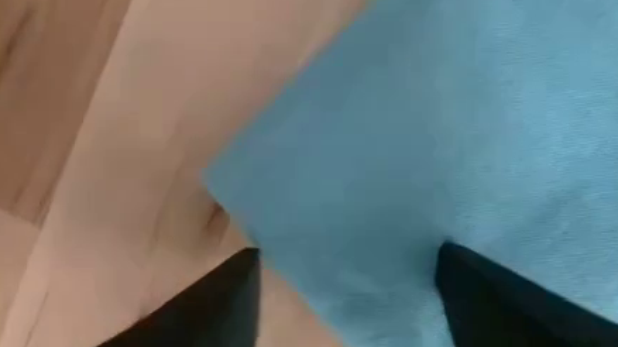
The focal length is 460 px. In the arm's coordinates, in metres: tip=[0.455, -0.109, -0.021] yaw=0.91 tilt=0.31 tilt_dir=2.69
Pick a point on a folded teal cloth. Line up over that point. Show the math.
Folded teal cloth: at (524, 114)
Where the gripper would land: (351, 262)
Error right in the picture ≈ 0.034 m
Error up in the picture ≈ 0.034 m
Picture right, in the arm's axes = (cos(yaw), sin(yaw)) = (cos(0.91), sin(0.91)) = (0.614, 0.790)
Picture up, in the arm's axes = (-sin(yaw), cos(yaw)) = (-0.790, 0.614)
Move = error right · picture right + error up · picture up = 0.034 · (0.614, 0.790) + 0.034 · (-0.790, 0.614) = (-0.006, 0.048) m
Goal = tip + move = (0.455, -0.109) + (-0.006, 0.048) = (0.449, -0.061) m
Length of the move = √((-0.006)² + 0.048²) = 0.048 m
Lined up to begin with (within 0.02 m)? 0.048 ≥ 0.02, so no
